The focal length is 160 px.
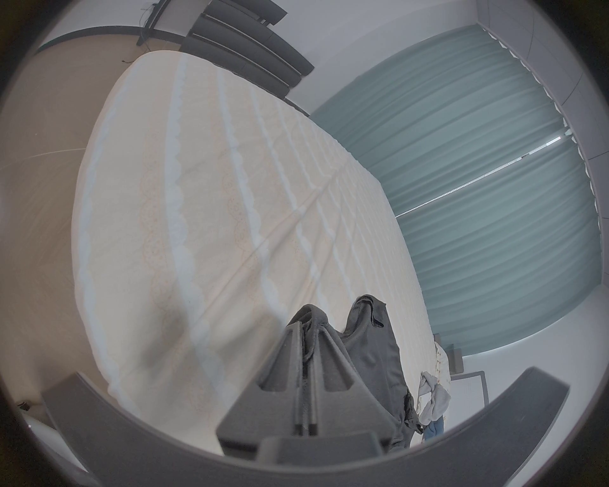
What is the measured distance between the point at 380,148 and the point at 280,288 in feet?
5.852

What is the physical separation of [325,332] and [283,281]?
9.2 cm

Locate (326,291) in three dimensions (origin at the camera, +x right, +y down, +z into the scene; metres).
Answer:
(0.031, 0.065, 0.217)

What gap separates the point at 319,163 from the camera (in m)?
0.362

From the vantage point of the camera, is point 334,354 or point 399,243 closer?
point 334,354

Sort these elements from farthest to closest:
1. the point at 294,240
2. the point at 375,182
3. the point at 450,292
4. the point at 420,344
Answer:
the point at 450,292
the point at 375,182
the point at 420,344
the point at 294,240

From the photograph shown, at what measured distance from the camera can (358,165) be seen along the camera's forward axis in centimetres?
77.4

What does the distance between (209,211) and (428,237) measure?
167.6 centimetres

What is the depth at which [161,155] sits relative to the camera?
4.28 inches

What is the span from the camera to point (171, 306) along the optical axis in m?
0.088

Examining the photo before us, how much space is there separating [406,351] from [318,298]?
0.451 metres

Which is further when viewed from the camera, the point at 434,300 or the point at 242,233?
the point at 434,300

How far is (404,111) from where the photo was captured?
1181mm

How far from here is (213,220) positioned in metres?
0.133

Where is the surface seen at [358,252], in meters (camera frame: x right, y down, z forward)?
(0.119, 0.020, 0.344)

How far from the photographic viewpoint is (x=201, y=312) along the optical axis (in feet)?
0.333

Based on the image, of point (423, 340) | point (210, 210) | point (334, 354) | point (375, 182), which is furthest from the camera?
point (375, 182)

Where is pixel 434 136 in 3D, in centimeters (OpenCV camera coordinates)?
(119.6, -97.4, 107.7)

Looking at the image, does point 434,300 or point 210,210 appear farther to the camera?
point 434,300

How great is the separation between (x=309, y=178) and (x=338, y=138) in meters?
1.783

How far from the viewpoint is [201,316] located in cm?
10.0

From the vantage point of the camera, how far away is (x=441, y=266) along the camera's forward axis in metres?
1.224

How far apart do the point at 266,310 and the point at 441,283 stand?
1.747 meters
